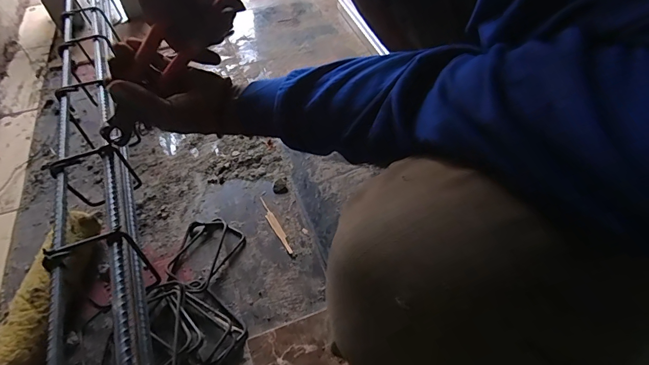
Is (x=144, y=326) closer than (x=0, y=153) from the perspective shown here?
Yes

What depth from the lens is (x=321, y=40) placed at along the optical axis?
103.8cm

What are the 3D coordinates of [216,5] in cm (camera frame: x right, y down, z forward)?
(-12.0, -19.7, 41.5)

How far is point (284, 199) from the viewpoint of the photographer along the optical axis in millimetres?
662

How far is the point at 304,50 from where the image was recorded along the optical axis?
101.0 cm

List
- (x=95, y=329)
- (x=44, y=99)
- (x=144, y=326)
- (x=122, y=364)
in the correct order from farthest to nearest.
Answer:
(x=44, y=99) → (x=95, y=329) → (x=144, y=326) → (x=122, y=364)

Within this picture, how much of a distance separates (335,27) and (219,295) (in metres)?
0.853

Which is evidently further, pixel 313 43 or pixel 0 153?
pixel 313 43

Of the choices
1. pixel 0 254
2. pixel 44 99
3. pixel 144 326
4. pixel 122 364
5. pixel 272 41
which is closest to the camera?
pixel 122 364

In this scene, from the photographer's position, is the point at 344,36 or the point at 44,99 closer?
the point at 44,99

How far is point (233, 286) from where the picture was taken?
557 mm

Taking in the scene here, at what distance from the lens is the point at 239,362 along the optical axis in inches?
19.16

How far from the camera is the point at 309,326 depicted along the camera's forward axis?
51.5 centimetres

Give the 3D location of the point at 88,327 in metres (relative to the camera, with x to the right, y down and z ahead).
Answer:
(-0.327, 0.201, 0.518)

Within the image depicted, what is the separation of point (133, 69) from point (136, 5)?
895mm

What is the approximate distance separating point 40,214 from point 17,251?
73 millimetres

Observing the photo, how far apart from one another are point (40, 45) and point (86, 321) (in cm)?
94.3

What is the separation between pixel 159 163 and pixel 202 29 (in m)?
0.390

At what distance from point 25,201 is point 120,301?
0.537 metres

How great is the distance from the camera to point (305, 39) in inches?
41.08

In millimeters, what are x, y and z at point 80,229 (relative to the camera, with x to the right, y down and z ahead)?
(-367, 71, 564)

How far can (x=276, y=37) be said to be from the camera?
1050 millimetres

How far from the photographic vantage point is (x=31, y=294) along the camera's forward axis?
0.483 meters
